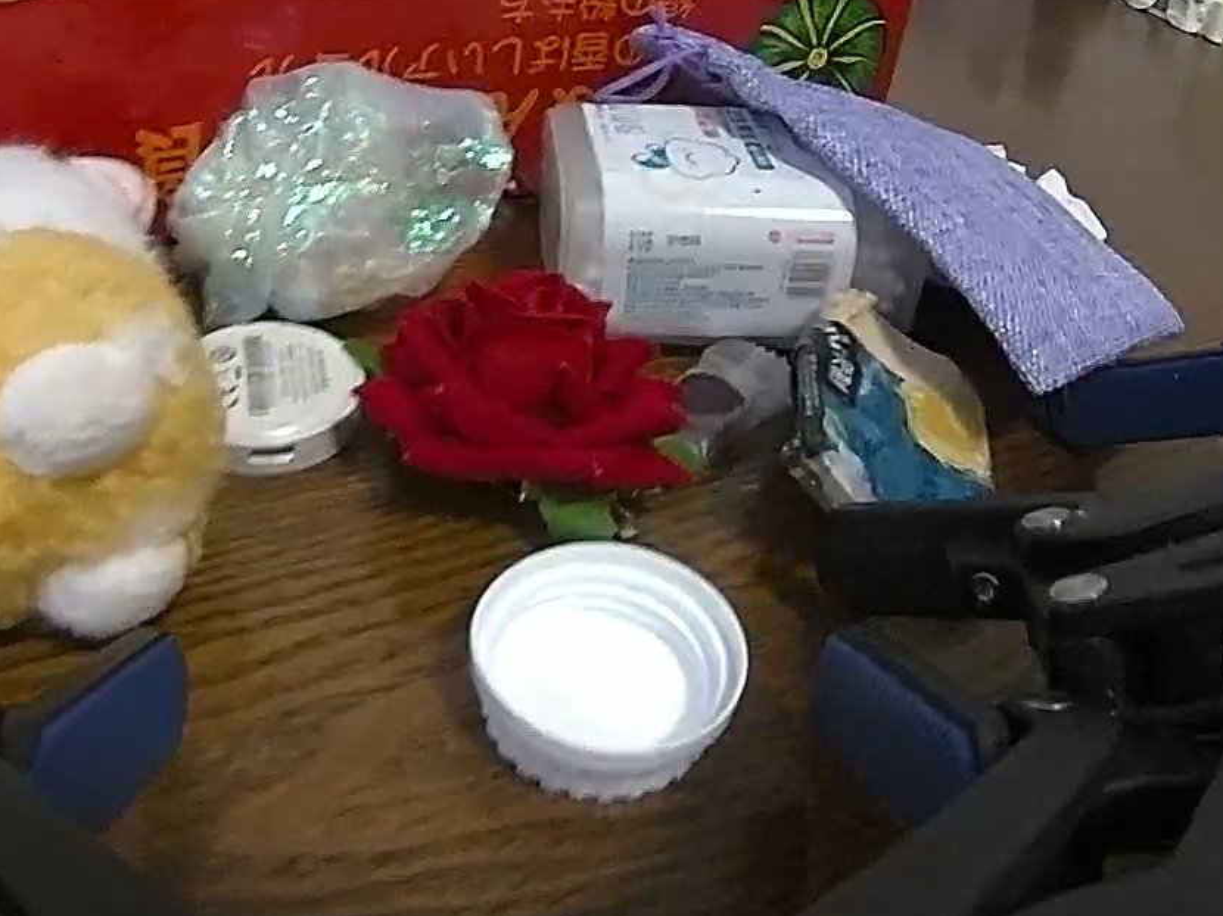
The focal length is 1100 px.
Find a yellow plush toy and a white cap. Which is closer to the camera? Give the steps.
Yellow plush toy: at (0, 435), depth ≈ 13.6 cm
White cap: at (606, 654), depth ≈ 15.7 cm
Depths: 13.6 < 15.7
Closer to the camera: yellow plush toy
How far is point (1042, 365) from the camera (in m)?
0.203
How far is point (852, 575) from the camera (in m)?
0.166
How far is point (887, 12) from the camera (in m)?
0.320
